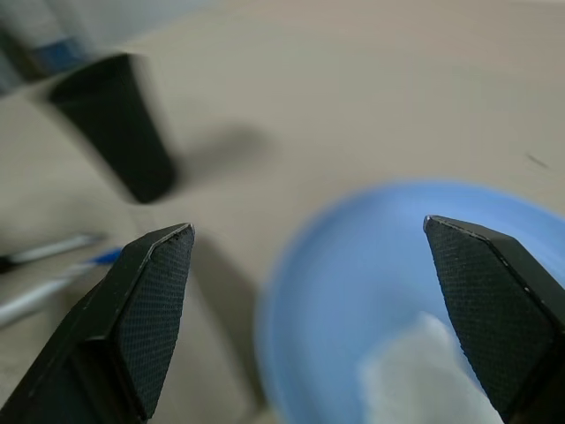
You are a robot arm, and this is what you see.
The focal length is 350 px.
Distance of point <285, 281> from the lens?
8.3 in, roughly.

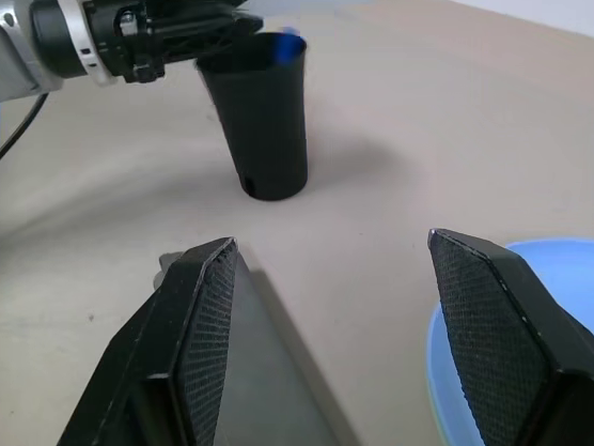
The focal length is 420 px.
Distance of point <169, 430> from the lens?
2.5 in, roughly.

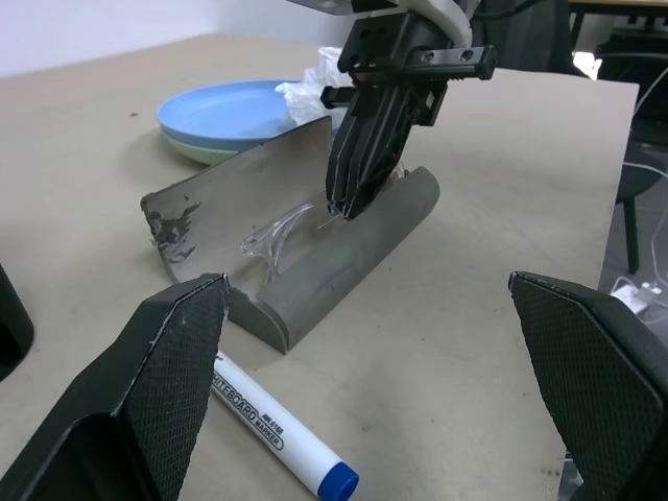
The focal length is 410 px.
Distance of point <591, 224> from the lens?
10.4 in, roughly.

